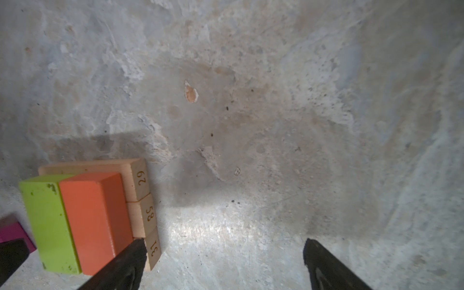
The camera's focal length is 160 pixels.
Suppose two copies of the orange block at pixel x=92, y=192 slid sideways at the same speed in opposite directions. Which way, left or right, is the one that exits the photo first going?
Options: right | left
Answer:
left
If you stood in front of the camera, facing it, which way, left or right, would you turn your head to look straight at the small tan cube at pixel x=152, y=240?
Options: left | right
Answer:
right
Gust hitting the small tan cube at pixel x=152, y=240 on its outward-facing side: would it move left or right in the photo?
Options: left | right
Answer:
right
